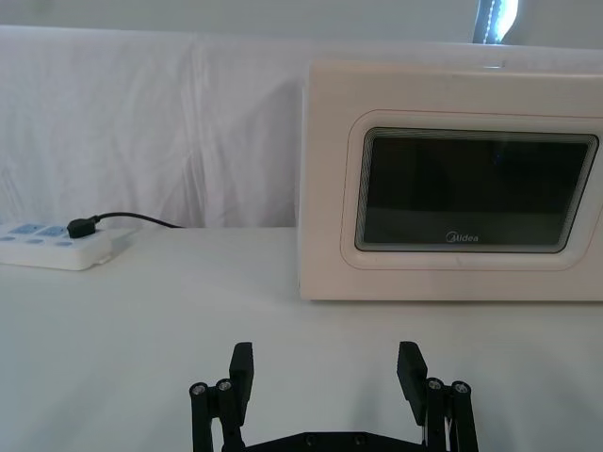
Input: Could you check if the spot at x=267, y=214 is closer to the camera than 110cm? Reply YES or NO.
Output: YES
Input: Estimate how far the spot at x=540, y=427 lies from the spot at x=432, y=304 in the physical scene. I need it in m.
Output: Best guess: 0.163m.
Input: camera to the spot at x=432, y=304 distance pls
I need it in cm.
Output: The depth is 42.0cm.
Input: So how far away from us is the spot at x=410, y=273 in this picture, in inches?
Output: Roughly 15.7in.
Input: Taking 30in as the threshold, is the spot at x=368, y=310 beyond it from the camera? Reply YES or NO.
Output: NO
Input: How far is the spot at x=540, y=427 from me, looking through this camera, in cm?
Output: The camera is 27.2cm from the spot at x=540, y=427.
